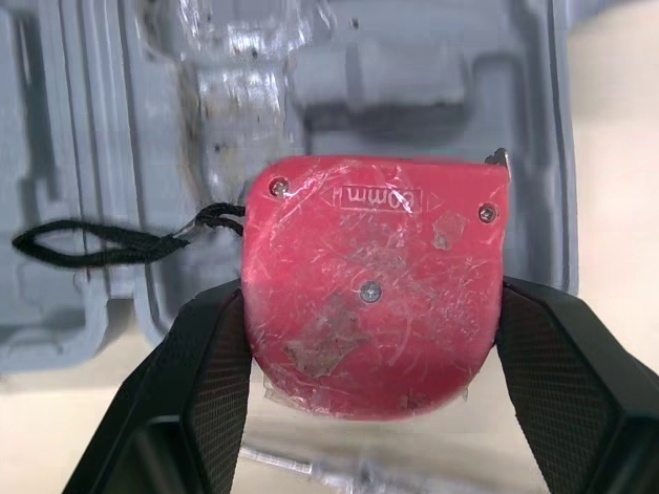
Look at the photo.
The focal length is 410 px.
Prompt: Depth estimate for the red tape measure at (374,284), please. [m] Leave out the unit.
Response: 0.087

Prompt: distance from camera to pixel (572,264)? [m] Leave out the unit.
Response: 0.113

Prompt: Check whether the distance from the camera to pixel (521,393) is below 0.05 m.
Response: No

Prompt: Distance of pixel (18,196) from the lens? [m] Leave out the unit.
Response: 0.128

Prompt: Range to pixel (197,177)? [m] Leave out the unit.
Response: 0.126

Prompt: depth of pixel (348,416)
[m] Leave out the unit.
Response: 0.089

